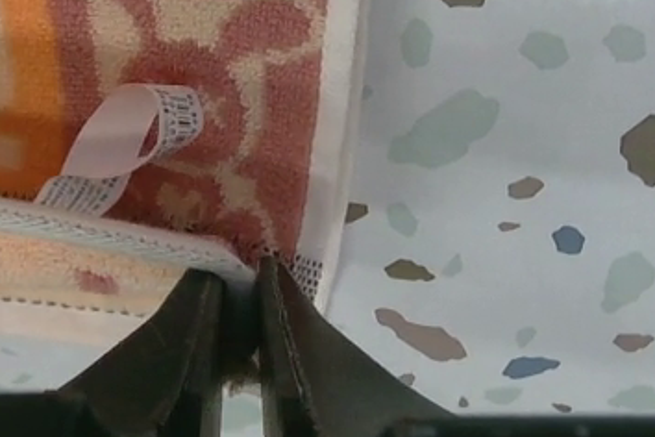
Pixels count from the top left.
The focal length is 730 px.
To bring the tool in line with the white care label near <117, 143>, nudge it left.
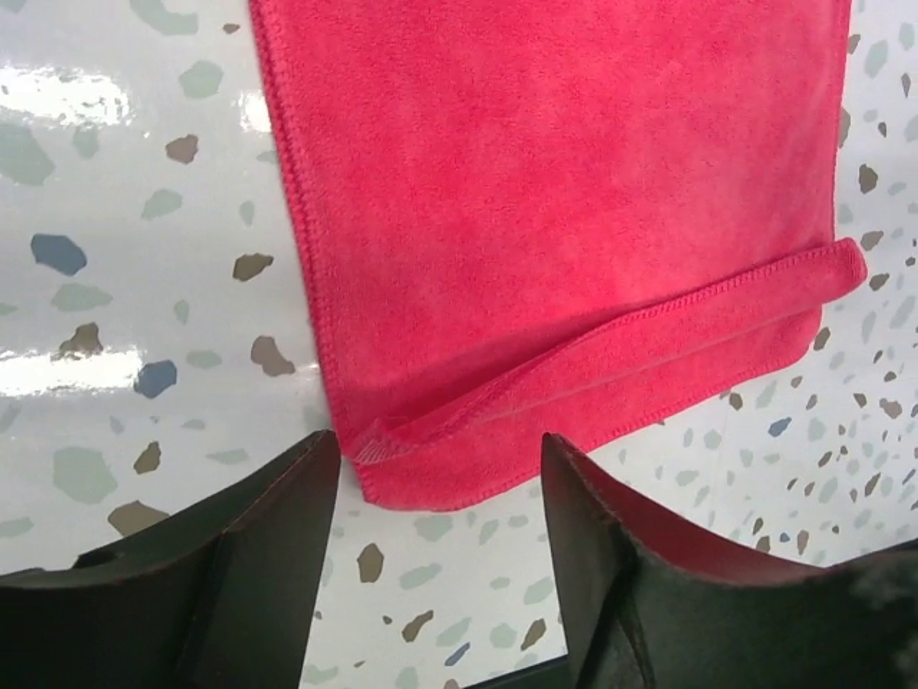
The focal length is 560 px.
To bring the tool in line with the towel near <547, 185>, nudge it right.
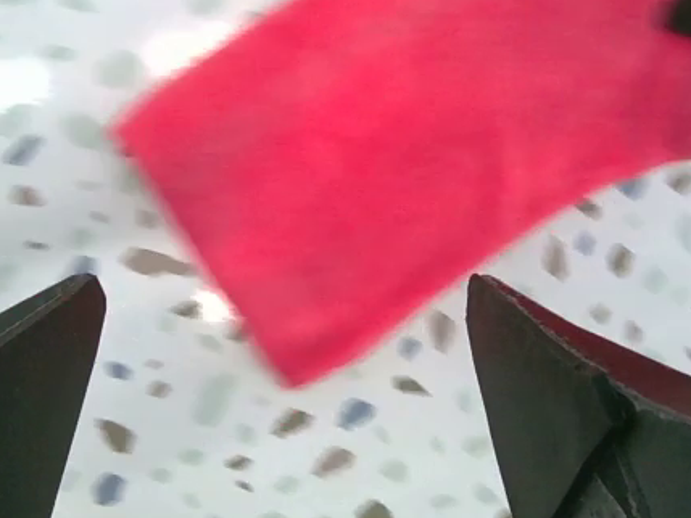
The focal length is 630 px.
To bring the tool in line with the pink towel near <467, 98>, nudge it right.
